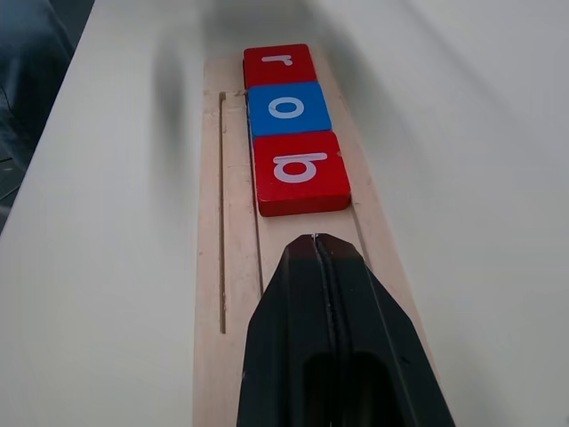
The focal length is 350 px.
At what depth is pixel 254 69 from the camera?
15.8cm

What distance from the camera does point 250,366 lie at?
0.061 meters

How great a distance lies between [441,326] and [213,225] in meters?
0.079

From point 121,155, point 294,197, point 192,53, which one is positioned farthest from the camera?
point 192,53

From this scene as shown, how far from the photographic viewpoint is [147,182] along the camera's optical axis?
0.139 meters

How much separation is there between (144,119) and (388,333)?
143 millimetres

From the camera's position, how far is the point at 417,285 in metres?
0.113

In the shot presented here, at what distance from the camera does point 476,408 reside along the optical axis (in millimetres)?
93

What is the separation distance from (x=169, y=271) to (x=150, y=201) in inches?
1.25

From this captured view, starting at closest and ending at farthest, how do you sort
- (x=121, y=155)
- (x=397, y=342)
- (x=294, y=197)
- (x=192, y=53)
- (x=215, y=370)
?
(x=397, y=342)
(x=215, y=370)
(x=294, y=197)
(x=121, y=155)
(x=192, y=53)

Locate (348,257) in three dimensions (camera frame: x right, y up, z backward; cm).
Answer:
(1.5, -1.0, -7.8)

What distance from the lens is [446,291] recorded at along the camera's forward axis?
0.112 meters

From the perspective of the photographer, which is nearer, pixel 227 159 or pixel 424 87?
pixel 227 159

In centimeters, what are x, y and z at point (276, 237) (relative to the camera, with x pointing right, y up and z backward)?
(-0.1, -0.8, -11.6)

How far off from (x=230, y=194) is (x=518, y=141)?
12.5 cm

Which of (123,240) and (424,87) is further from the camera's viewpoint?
(424,87)

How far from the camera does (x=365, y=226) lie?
118 mm

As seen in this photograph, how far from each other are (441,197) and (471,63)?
9.5 cm

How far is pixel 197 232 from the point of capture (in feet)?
0.409

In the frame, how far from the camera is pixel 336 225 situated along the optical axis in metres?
0.118

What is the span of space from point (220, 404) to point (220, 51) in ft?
0.560

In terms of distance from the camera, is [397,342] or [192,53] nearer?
[397,342]

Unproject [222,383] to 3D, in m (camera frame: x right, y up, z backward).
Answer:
(-0.015, -0.044, -0.090)
